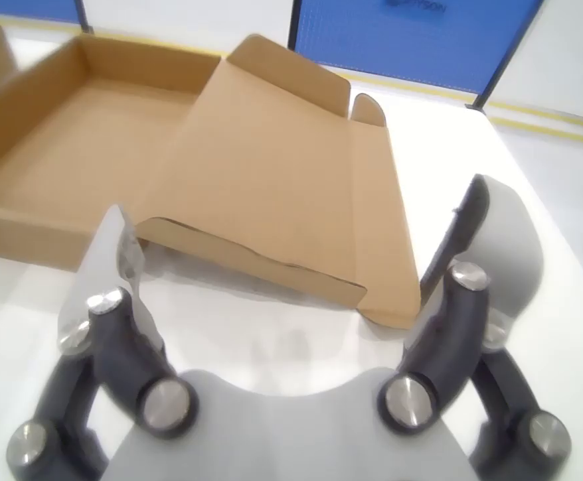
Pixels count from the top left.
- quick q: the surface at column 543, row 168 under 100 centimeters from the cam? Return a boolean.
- False
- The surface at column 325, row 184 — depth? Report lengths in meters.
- The camera is separated from the surface at column 325, row 184 by 0.365 meters.
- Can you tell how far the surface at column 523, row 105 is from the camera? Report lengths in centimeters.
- In camera coordinates, the surface at column 523, row 105 has a depth of 234.3 centimeters.
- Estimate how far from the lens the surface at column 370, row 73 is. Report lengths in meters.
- The camera is separated from the surface at column 370, row 73 by 2.193 meters.
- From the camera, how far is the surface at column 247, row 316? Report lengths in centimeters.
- The depth of the surface at column 247, row 316 is 28.7 centimeters.
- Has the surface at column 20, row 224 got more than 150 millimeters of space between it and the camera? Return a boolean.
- True
